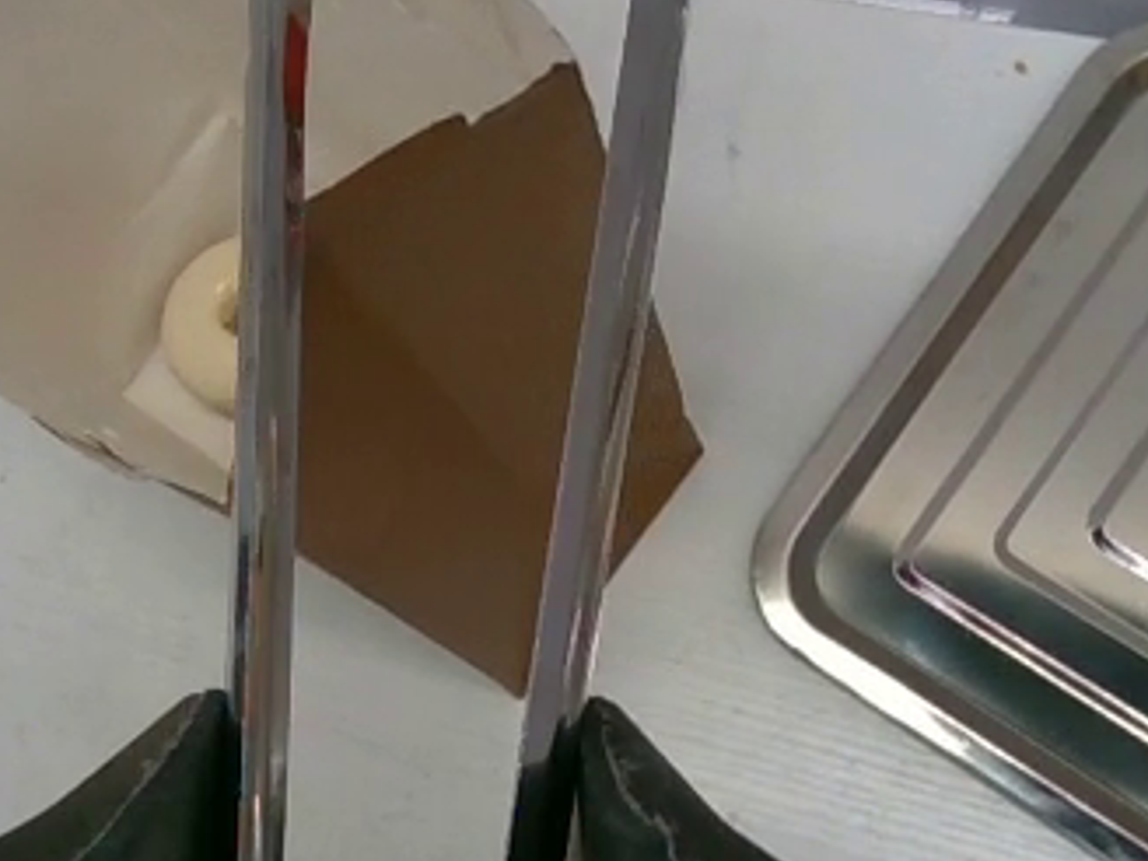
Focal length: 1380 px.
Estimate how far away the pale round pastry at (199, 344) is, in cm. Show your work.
Real size: about 5.5 cm
Endpoints: (198, 396), (202, 252)
Apparent size = sqrt((202 - 198)^2 + (396 - 252)^2) = 144 px
Depth = focal length * real size / apparent size = 1380 * 5.5 / 144 = 52.7 cm
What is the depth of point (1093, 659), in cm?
44.3
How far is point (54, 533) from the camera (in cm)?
55.2
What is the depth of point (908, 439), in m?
0.472
